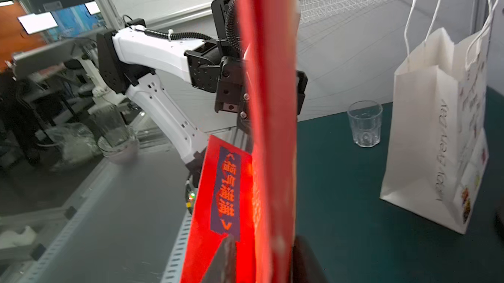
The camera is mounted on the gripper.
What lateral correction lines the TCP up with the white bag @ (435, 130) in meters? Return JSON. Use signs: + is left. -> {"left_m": -0.275}
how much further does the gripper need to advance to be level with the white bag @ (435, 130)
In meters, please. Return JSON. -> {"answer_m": 0.282}
